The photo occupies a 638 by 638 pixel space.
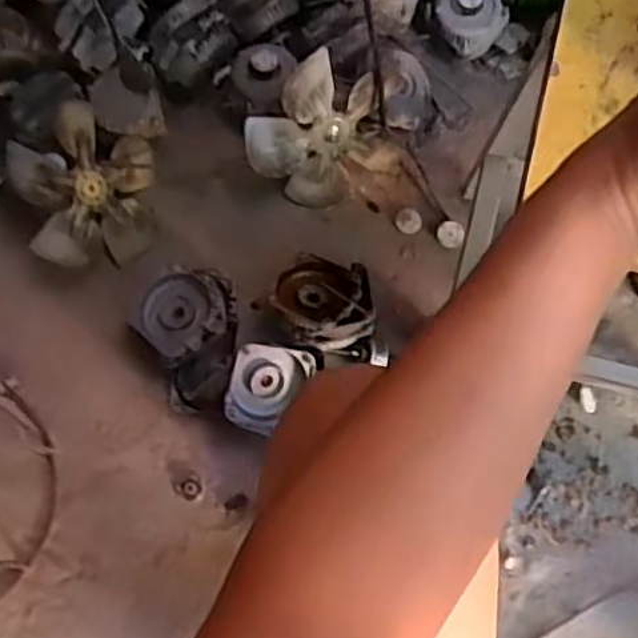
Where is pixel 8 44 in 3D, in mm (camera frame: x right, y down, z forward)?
(-331, -293, 831)

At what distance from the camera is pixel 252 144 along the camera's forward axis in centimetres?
82.7

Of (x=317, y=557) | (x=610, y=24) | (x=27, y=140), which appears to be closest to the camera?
(x=317, y=557)

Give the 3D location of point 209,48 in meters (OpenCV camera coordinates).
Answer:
(-0.120, -0.296, 0.851)

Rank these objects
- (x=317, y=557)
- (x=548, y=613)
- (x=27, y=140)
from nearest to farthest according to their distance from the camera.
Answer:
(x=317, y=557) → (x=548, y=613) → (x=27, y=140)

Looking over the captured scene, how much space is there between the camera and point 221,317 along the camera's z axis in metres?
0.791

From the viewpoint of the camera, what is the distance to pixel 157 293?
80.9cm

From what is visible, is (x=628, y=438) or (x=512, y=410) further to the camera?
(x=628, y=438)

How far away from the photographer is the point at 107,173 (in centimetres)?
86.6

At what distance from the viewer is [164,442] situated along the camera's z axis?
83.7 cm

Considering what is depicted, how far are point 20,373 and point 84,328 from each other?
3.33 inches

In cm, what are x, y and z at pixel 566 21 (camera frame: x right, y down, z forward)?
(15.3, -18.3, 47.7)

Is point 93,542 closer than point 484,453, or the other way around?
point 484,453

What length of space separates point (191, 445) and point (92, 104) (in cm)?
39.6

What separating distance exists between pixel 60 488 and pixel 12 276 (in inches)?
10.17

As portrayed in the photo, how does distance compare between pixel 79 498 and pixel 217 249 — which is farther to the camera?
pixel 217 249

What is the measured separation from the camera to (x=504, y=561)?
801 mm

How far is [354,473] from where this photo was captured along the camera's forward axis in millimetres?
281

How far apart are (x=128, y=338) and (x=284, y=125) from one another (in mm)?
292

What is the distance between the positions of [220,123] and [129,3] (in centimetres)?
16.6

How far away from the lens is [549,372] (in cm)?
28.5

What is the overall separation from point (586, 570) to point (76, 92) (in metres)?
0.760

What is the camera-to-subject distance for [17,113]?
2.814 feet
